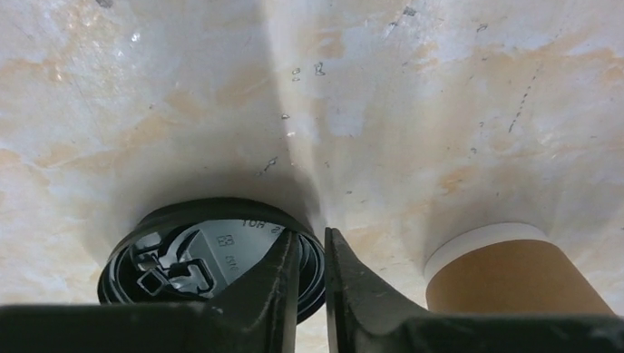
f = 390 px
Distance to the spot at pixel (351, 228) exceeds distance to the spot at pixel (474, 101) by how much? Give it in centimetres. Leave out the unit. 4.0
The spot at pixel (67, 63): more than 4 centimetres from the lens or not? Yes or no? Yes
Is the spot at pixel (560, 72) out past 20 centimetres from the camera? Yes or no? No
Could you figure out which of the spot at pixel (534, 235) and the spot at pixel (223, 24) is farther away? spot at pixel (534, 235)
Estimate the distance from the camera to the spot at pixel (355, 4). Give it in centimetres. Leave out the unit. 10.3
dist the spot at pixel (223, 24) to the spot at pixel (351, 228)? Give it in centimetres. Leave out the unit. 9.8
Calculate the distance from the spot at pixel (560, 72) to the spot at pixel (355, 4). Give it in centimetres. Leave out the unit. 7.1
